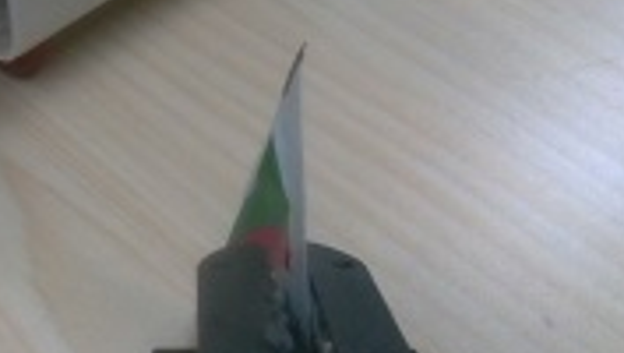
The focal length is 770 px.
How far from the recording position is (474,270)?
0.596 ft

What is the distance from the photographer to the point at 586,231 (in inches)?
7.77

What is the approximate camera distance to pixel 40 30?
0.173 m

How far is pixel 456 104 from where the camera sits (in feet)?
0.720

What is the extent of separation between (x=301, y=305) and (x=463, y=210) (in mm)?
106

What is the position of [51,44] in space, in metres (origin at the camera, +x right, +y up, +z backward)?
(-0.070, 0.036, -0.202)

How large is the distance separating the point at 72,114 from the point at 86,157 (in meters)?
0.015

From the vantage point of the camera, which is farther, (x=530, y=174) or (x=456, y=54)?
(x=456, y=54)

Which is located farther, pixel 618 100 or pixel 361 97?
pixel 618 100

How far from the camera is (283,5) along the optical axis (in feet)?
0.768

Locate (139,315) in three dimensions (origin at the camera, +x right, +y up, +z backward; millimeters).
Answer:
(-36, -29, -154)

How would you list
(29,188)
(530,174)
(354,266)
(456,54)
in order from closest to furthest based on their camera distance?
(354,266) < (29,188) < (530,174) < (456,54)

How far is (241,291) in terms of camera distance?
9.5cm

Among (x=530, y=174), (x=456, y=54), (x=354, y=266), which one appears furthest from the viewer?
(x=456, y=54)

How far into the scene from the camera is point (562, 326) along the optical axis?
0.176 metres

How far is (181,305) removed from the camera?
0.517 ft

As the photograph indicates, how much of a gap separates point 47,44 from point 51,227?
0.191 ft

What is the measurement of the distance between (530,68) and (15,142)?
14.7 cm

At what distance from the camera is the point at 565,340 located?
174 mm

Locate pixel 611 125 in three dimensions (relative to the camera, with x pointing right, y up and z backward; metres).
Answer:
(0.081, 0.013, -0.227)

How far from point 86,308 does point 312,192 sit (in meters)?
0.062

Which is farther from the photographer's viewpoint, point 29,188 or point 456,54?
point 456,54
